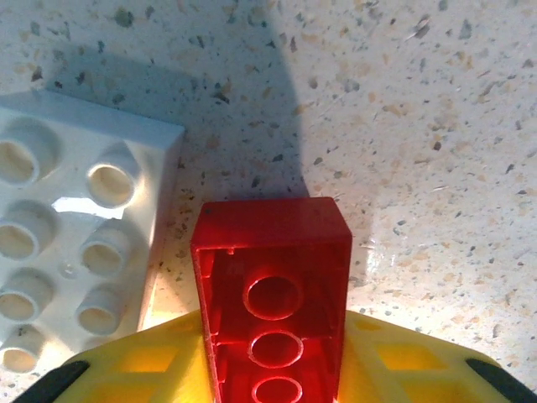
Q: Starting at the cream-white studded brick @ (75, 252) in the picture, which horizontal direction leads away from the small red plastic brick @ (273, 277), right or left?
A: Left
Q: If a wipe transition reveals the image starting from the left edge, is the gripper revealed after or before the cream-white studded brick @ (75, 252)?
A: After
